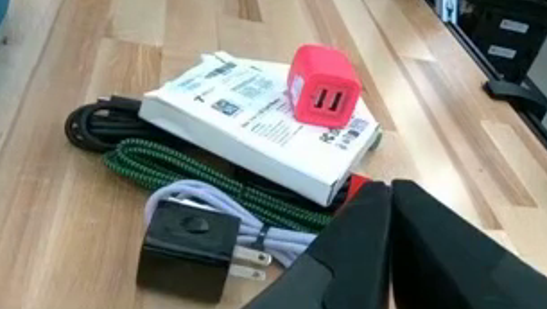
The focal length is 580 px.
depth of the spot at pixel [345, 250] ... 76 millimeters
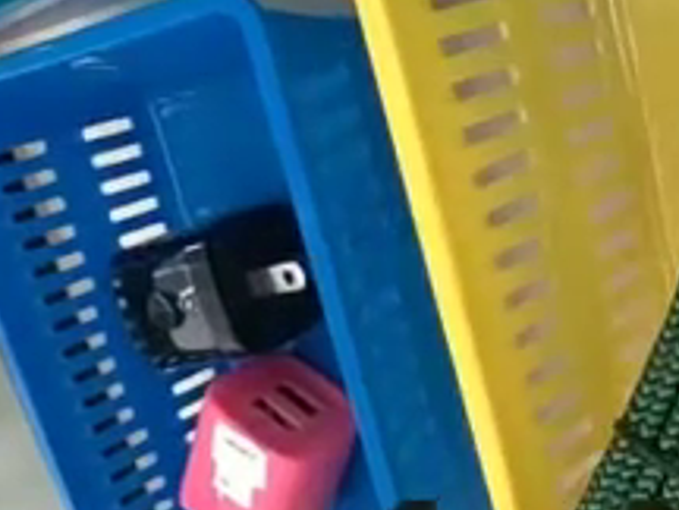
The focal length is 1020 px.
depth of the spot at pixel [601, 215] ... 183 millimeters
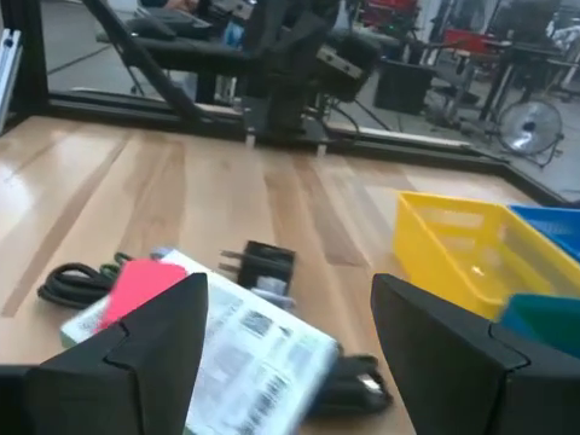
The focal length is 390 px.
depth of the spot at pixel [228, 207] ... 402 millimeters
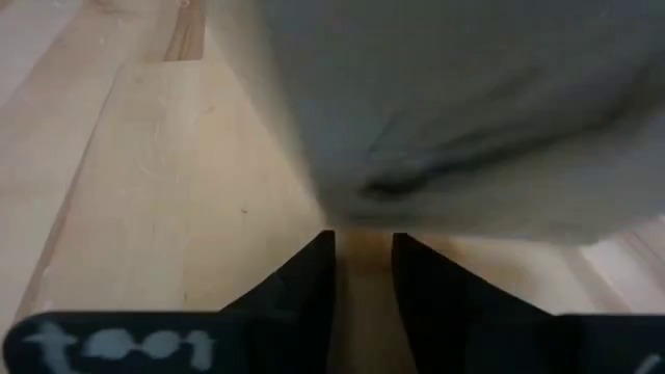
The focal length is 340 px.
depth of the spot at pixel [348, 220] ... 113 millimeters
